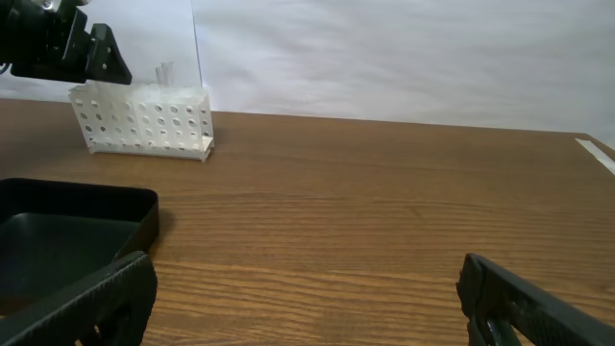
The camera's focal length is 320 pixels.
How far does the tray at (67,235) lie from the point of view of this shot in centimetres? I'd say 32.3 cm.
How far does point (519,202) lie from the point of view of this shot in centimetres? I'd say 42.2 cm.
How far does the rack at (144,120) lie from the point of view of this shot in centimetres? I'd say 43.9 cm.
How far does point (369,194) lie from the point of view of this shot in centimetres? I'd say 41.8 cm.
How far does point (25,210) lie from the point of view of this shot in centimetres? I'd say 34.2 cm.
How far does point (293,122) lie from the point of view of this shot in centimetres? I'd say 59.7 cm.
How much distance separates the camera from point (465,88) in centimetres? I'd say 58.2 cm.
